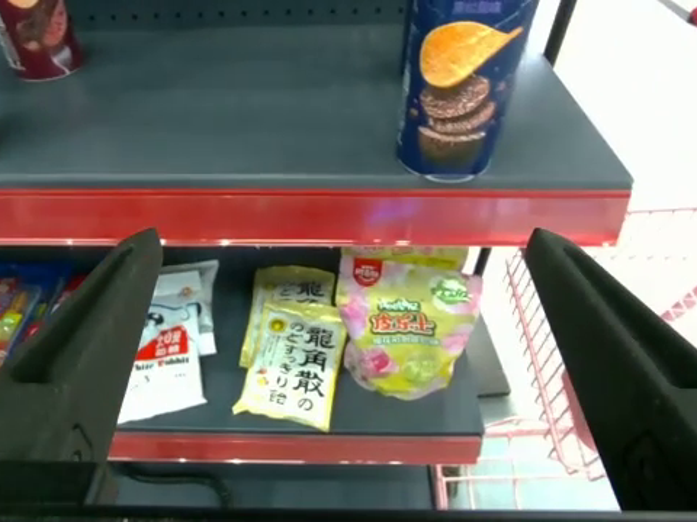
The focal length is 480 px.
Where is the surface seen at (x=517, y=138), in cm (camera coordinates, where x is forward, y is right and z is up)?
(37.7, 12.8, 9.3)

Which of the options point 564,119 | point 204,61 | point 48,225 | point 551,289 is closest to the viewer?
point 551,289

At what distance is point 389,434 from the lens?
2.205ft

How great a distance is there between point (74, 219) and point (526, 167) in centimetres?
32.1

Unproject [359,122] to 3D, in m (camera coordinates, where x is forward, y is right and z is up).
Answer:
(0.388, 0.008, 0.112)

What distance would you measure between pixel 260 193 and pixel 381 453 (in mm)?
490

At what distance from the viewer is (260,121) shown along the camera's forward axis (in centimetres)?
38.6

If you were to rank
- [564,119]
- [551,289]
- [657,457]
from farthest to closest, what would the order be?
1. [564,119]
2. [551,289]
3. [657,457]

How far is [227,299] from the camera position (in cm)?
78.8

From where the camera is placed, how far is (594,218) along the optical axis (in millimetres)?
356

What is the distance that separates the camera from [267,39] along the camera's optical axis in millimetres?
513

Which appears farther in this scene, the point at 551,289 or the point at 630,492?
the point at 551,289

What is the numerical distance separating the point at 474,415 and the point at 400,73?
0.484 m

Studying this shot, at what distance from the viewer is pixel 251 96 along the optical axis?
418 mm

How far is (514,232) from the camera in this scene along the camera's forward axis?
0.357m

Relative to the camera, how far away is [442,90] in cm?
29.2

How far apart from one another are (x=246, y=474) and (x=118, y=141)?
79.6 cm

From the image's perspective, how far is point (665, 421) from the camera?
0.266 ft

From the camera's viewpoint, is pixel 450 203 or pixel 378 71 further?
pixel 378 71

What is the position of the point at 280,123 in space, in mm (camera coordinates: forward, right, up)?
(385, -55, 111)

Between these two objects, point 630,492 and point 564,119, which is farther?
point 564,119

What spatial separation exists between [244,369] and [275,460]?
0.137 metres
